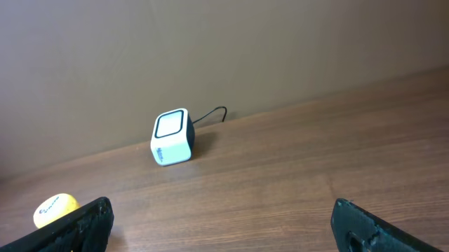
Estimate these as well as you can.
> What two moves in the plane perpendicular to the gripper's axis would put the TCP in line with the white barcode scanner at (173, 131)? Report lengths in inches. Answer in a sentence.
To line the gripper up with the white barcode scanner at (173, 131) in its own frame, it should move 4.5 in left and 6.2 in down.
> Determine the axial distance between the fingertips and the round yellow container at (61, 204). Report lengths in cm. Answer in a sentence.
The forward offset of the round yellow container at (61, 204) from the gripper's fingertips along the tool axis is 18.5 cm.
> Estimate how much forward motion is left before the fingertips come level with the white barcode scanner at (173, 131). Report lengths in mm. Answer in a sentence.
Along the gripper's pointing direction, the white barcode scanner at (173, 131) lies ahead of the fingertips by 390 mm.
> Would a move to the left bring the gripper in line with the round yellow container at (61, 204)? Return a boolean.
true
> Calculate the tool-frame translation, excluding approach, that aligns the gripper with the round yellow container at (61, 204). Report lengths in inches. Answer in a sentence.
The sideways and vertical offset from the gripper's axis to the round yellow container at (61, 204) is 9.6 in left and 7.0 in down.
